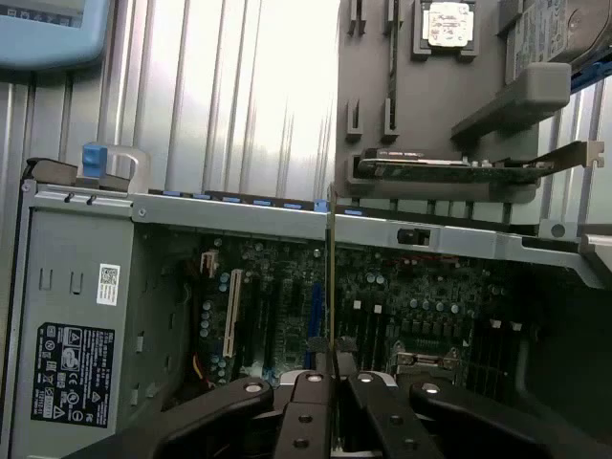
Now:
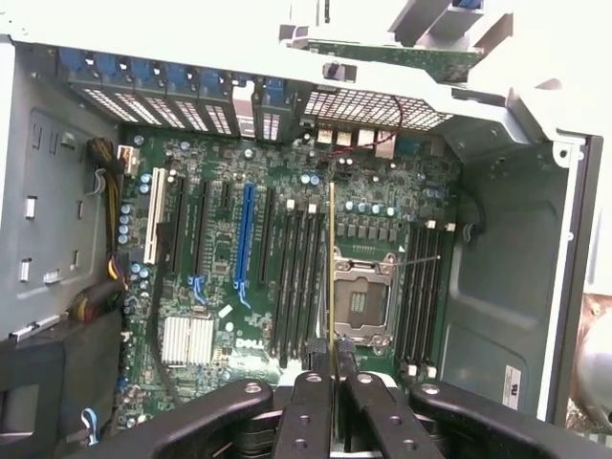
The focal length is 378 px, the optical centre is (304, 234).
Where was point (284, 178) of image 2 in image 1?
[350, 275]
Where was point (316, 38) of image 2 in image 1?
[385, 160]
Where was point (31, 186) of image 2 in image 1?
[140, 326]
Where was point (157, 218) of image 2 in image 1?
[234, 316]
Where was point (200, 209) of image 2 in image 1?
[272, 306]
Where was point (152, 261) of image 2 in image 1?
[230, 355]
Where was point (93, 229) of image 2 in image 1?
[180, 330]
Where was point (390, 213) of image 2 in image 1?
[454, 311]
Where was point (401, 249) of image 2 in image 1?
[465, 343]
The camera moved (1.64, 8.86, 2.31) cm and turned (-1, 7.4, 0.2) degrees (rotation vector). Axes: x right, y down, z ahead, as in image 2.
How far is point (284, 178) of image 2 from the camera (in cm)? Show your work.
In image 1: (350, 275)
Lens distortion: small
Without the rotation = (350, 275) rotated by (1, -7.4, -0.2) degrees = (301, 268)
Disparity in y = 268 - 178 = 90 px
Pixels from centre = 268 - 234 = 34 px
Depth = (focal length * move down - pixels from centre * move ahead) / disparity = (378 * 8.86 - 34 * 2.31) / 90 = (3349.08 - 78.54) / 90 = 3270.54 / 90 = 36.3 cm
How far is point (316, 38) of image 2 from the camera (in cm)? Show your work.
In image 1: (385, 160)
Lens distortion: small
Without the rotation = (385, 160) rotated by (1, -7.4, -0.2) degrees = (335, 154)
Disparity in y = 154 - 38 = 116 px
Pixels from centre = 154 - 234 = -80 px
Depth = (focal length * move down - pixels from centre * move ahead) / disparity = (378 * 8.86 - (-80) * 2.31) / 116 = (3349.08 - (-184.8)) / 116 = 3533.88 / 116 = 30.5 cm
